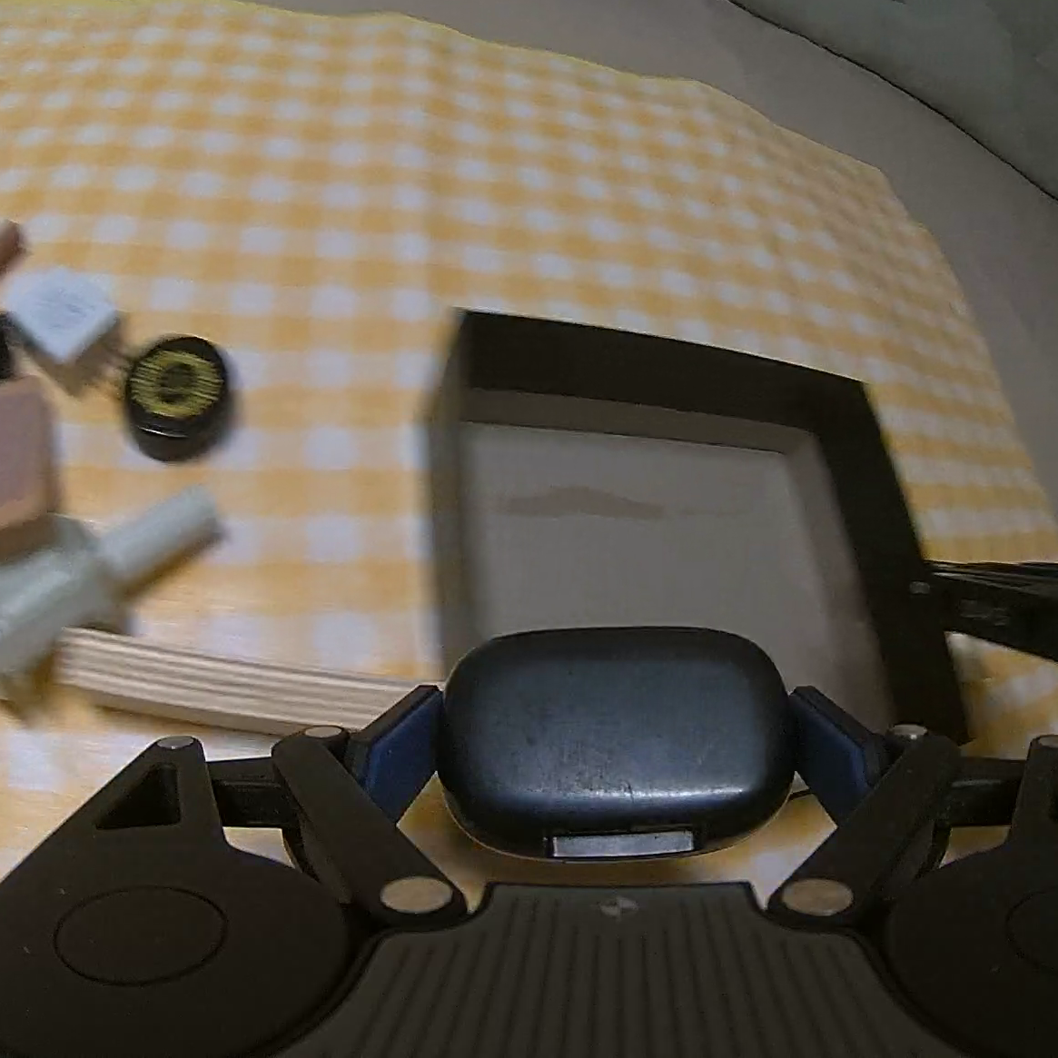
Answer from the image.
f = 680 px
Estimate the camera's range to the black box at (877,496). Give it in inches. ~11.3in
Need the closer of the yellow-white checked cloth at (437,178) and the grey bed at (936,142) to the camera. the yellow-white checked cloth
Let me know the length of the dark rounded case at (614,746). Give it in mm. ~68mm
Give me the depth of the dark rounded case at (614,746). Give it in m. ~0.117m
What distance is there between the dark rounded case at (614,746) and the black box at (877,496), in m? ~0.214m
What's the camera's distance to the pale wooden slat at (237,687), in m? ~0.170m
